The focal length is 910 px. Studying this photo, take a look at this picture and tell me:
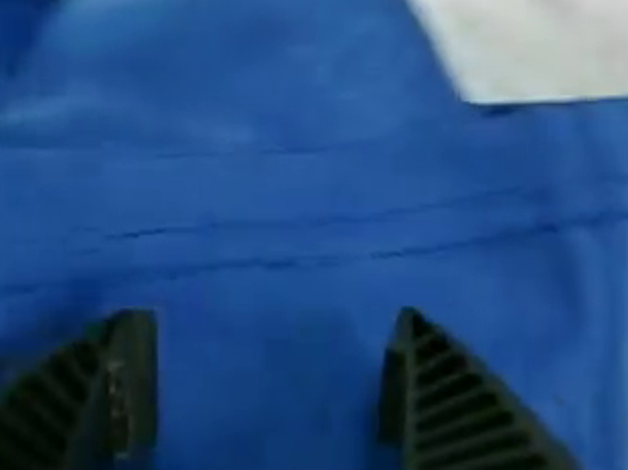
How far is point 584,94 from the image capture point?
188mm

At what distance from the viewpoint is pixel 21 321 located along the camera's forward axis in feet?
0.433

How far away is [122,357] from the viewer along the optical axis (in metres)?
0.117

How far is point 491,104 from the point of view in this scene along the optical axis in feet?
0.605

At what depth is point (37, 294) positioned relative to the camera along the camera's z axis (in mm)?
133

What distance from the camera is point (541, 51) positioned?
0.189 m

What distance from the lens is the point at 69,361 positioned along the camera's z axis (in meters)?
0.114

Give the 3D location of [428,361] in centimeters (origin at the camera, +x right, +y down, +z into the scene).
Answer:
(1.5, 1.6, 12.2)

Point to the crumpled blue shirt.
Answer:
[219,128]

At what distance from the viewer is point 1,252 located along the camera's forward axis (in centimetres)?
13.1
